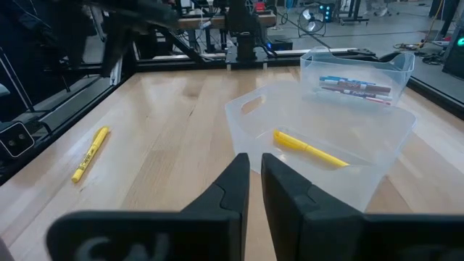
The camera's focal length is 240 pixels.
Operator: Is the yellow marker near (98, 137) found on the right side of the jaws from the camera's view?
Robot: Nope
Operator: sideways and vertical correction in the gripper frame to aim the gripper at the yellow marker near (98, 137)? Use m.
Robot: It's 0.240 m to the left and 0.097 m down.
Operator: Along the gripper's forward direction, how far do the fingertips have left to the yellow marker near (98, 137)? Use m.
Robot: Close to 0.274 m.
